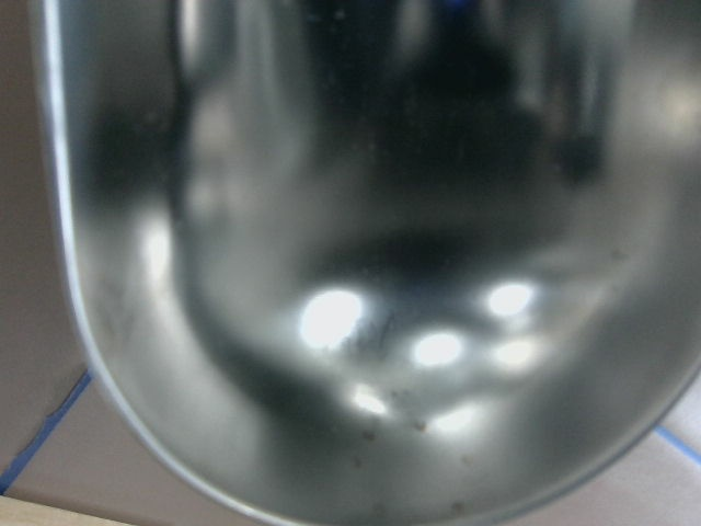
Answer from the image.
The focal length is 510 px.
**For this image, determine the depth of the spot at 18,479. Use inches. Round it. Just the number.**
14

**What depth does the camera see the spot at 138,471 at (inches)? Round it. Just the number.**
15

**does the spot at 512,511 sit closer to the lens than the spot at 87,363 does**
yep

